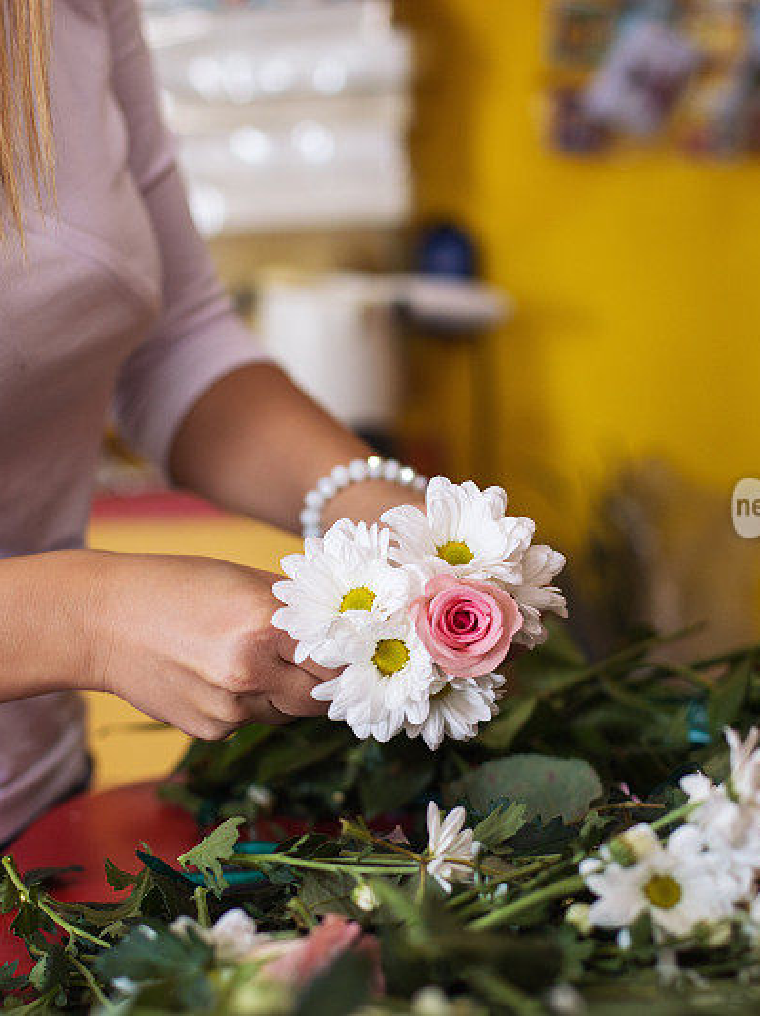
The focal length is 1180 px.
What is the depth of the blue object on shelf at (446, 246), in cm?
260.5
